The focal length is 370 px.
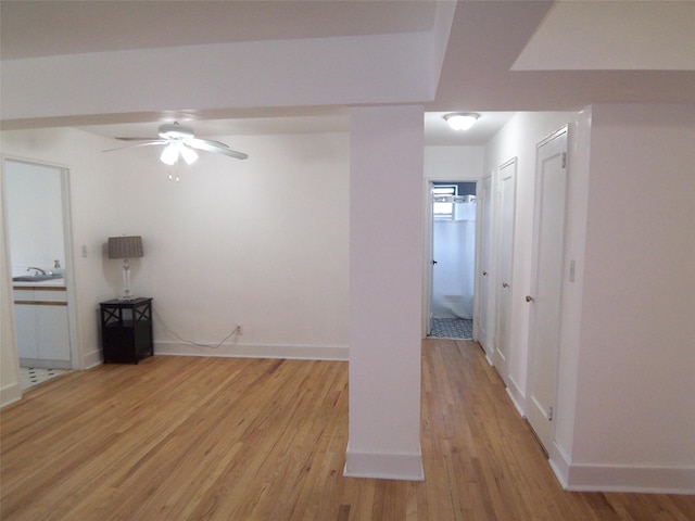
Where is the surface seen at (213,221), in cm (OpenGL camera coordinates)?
(-153, 44, -418)

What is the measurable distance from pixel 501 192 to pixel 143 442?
378cm

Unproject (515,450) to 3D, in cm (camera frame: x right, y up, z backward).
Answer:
(112, -127, -245)

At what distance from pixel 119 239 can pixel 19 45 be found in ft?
7.49

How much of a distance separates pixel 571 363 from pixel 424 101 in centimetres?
172

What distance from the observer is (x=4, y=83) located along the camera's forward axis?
2.27m

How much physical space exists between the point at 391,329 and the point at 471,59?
140cm

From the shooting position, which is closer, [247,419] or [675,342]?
[675,342]

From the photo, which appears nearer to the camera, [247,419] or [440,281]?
[247,419]

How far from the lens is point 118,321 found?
4070mm

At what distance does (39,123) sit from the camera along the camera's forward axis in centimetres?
238

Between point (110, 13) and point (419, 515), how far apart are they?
291cm

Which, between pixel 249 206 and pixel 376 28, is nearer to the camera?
pixel 376 28

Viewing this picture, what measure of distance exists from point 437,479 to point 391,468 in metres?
0.28

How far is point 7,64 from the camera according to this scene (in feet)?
7.39

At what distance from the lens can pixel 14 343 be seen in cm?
328

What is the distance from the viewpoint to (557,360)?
2.30 metres

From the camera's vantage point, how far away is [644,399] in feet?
6.75

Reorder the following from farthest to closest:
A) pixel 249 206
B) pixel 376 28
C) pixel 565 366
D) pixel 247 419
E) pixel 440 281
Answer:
pixel 440 281 > pixel 249 206 > pixel 247 419 > pixel 565 366 > pixel 376 28

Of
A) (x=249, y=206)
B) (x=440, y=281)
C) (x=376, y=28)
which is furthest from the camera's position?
(x=440, y=281)

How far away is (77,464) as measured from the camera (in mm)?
2357

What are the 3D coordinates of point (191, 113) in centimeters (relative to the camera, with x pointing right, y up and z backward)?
(-92, 87, -217)

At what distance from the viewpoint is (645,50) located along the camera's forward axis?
1581 millimetres
